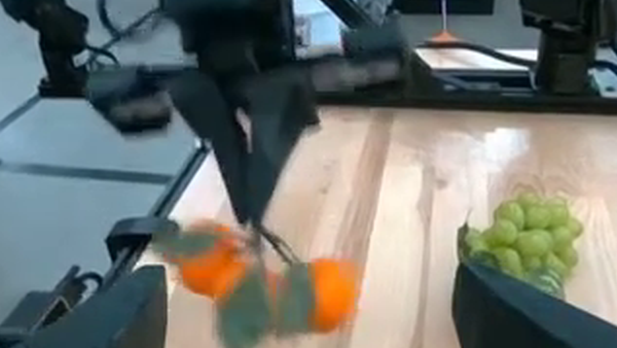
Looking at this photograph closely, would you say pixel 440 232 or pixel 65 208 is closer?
pixel 440 232

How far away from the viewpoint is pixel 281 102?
0.328 metres

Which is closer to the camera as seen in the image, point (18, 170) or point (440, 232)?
point (440, 232)

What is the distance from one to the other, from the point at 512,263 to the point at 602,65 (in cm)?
37.3

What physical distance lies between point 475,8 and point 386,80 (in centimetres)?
329.3

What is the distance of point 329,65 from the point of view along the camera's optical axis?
1.110ft

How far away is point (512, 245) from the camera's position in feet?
1.417

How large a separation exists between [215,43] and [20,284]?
5.393ft

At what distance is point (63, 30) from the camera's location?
0.753 m

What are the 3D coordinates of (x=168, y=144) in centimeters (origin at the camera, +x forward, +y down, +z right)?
(241.4, -11.4, -55.1)

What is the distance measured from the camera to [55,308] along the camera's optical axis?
0.394 metres

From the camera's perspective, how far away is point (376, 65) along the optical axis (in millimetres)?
339

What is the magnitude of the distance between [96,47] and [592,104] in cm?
58.9

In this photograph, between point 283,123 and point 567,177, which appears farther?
point 567,177

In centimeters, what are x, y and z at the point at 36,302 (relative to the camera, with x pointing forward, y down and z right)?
(39.3, 8.4, -17.8)

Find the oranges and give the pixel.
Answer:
(294,294)

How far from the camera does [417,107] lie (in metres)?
0.717

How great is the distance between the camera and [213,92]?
1.087 ft
